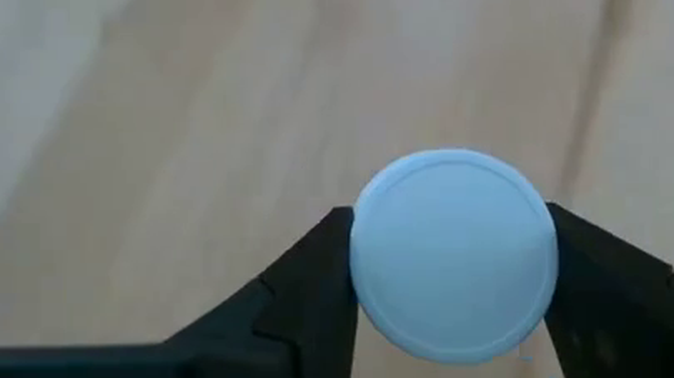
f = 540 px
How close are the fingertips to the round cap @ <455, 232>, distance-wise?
1.9 centimeters.

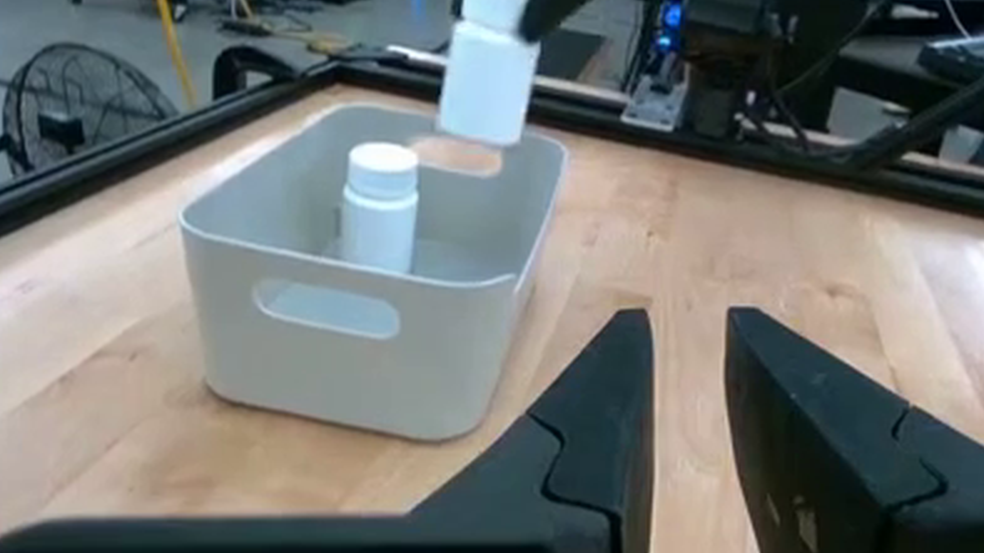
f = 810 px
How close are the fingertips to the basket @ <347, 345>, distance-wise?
24.8 centimeters.

